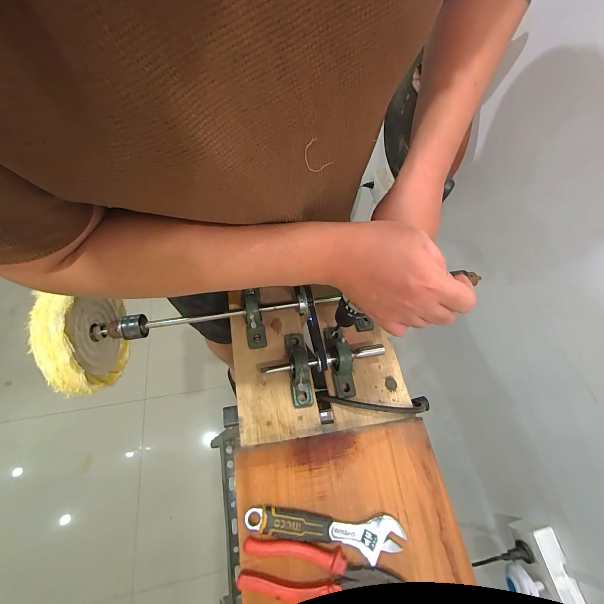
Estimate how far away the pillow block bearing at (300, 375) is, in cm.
48.0
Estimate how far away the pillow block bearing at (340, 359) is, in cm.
48.7
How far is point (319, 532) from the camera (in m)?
0.360
